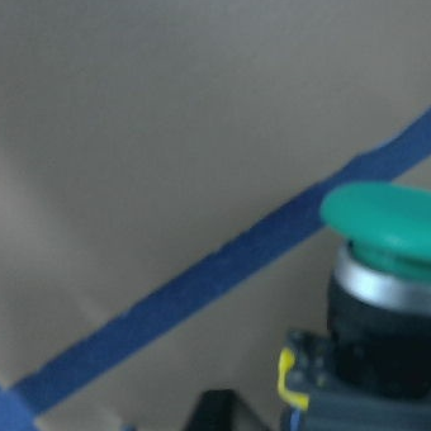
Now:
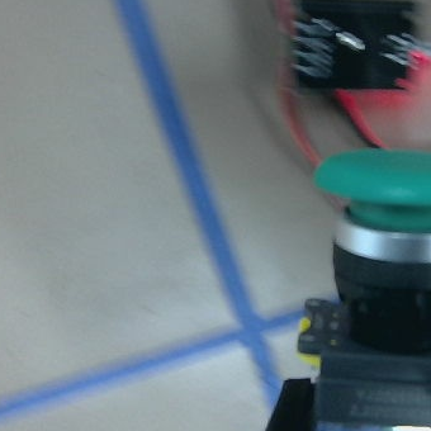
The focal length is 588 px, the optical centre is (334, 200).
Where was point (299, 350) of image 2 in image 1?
moved
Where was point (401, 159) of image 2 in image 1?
moved
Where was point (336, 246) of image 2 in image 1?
moved
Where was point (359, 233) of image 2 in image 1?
moved
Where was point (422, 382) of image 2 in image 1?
moved
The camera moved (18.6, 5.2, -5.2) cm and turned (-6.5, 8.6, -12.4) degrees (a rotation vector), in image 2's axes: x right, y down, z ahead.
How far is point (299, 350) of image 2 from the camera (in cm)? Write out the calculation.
Same point in image 1: it moved, so can't triangulate
Depth ~ 13.0 cm
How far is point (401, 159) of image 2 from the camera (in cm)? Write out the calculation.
Same point in image 1: it moved, so can't triangulate
Depth ~ 13.7 cm
